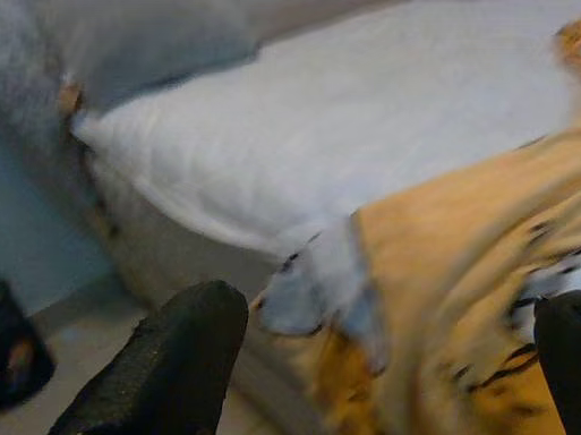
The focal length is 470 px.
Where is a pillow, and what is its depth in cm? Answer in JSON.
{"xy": [124, 48], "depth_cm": 92.6}
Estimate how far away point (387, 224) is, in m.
0.446
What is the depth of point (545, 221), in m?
0.366
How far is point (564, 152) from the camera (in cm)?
42.0
